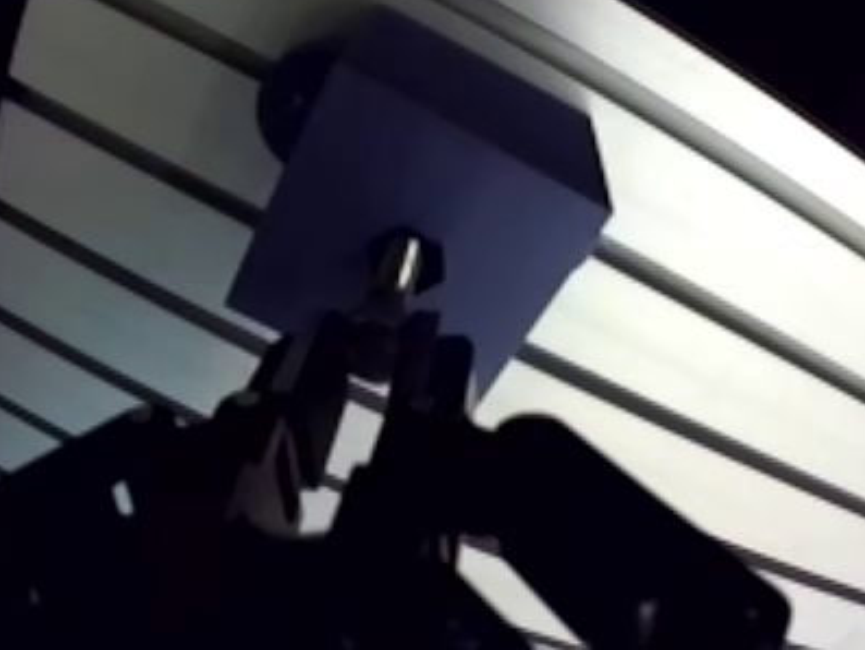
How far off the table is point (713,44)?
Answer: 0.0cm
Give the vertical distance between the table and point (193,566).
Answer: 19.2cm
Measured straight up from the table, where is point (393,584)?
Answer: 19.3cm
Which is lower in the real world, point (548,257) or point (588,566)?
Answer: Point (548,257)
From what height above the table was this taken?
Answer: 25.3cm
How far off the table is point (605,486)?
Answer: 16.6cm
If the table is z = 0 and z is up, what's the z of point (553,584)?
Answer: 17.2cm
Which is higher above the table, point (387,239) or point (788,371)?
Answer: Point (387,239)
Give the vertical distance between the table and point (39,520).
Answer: 18.0cm
